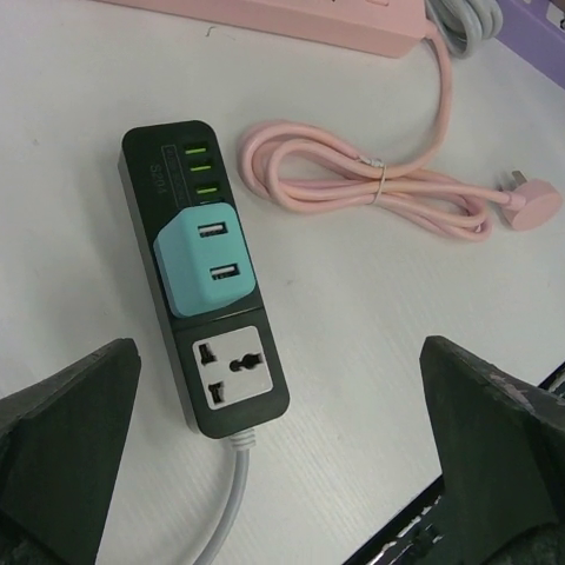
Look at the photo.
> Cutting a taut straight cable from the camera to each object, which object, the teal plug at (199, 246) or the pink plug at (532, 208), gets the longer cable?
The pink plug
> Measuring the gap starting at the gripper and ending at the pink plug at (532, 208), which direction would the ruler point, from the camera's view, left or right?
Right
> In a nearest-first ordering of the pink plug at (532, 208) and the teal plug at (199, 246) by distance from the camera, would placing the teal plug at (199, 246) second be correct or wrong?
Wrong
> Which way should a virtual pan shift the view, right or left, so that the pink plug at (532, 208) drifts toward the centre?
Right
